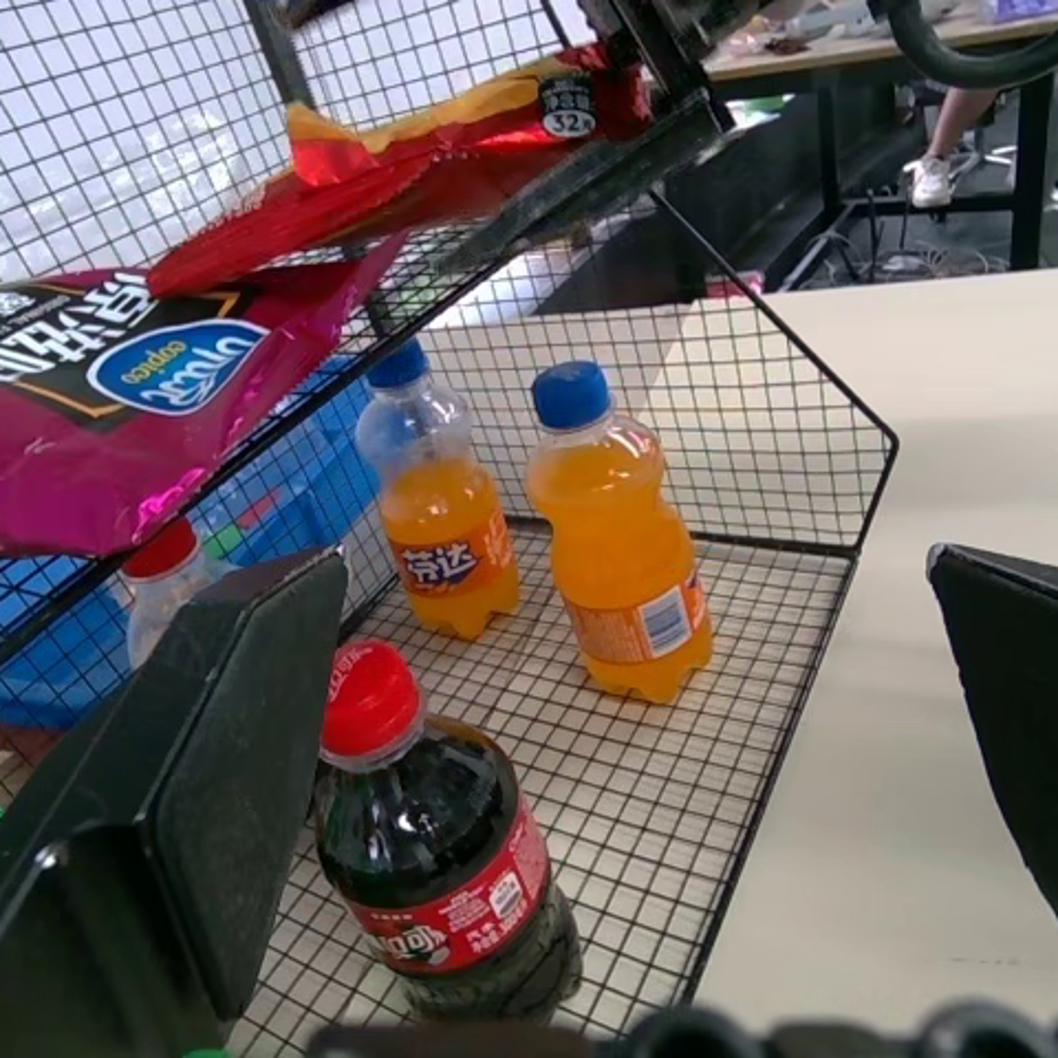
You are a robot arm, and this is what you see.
Input: Can the hand, opened 0.02 metres, get around the orange bottle at (622, 545)?
1: Yes
2: No
Output: 2
Input: For this image, determine the depth of the cola bottle at (430, 847).
1: 0.45 metres
2: 0.23 metres
Output: 2
